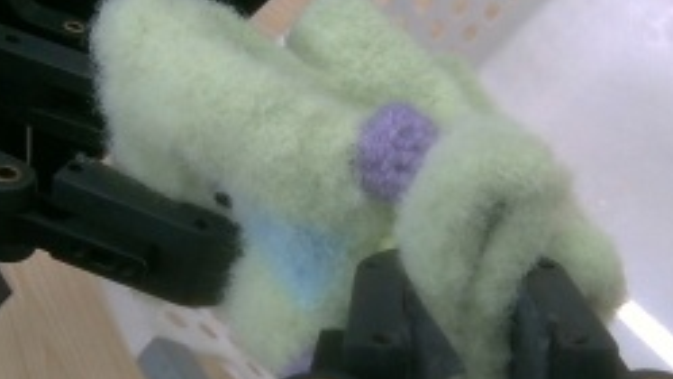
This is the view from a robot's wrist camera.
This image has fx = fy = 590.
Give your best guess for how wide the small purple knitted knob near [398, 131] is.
1.1 centimeters.
